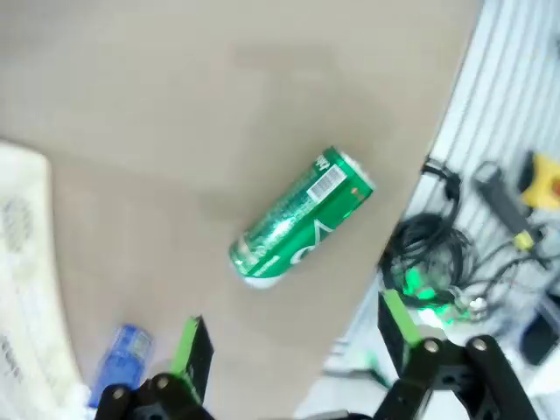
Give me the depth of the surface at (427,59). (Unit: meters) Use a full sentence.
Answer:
From the viewpoint of this photo, the surface at (427,59) is 0.238 m away.
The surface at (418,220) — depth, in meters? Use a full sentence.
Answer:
Along the camera's viewing axis, the surface at (418,220) is 0.434 m out.
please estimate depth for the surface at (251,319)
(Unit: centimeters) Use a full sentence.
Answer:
The distance between the lens and the surface at (251,319) is 35.5 cm.
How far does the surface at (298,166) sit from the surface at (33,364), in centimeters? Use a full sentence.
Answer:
Going straight from the surface at (33,364) to the surface at (298,166) covers 39.1 cm.
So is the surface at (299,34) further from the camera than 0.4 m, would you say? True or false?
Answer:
False
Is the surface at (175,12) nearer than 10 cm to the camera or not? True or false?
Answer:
False
